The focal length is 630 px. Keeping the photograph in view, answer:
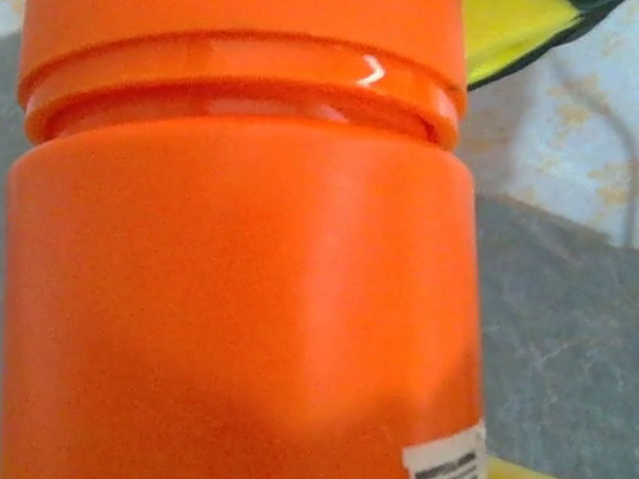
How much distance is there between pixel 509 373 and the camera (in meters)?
0.425

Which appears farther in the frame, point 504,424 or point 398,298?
point 504,424

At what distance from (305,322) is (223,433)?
11 mm

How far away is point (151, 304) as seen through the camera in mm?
49

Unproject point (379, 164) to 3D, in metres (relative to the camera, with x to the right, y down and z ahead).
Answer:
(0.005, -0.006, 0.053)

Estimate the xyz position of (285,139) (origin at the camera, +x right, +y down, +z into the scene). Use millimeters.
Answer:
(-3, -8, 50)

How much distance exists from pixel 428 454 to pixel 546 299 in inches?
19.12

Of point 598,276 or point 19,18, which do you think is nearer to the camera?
point 598,276

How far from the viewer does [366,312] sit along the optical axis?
52 millimetres

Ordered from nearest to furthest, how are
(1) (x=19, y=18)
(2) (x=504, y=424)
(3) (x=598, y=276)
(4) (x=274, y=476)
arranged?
(4) (x=274, y=476) → (2) (x=504, y=424) → (3) (x=598, y=276) → (1) (x=19, y=18)

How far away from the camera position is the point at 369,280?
5.2cm

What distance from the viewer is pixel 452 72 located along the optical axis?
0.210ft

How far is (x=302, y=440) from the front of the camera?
0.048 metres

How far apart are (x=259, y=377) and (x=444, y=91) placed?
0.035m

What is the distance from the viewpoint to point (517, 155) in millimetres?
664

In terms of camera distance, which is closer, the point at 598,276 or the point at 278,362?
the point at 278,362

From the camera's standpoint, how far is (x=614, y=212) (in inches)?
26.26

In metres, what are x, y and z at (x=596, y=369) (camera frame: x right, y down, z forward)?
(0.191, 0.091, 0.457)

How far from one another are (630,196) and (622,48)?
146 millimetres

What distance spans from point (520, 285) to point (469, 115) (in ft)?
0.706

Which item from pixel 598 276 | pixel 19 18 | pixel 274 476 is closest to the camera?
pixel 274 476

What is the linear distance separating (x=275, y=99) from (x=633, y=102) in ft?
2.105

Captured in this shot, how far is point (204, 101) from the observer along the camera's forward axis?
5.3cm
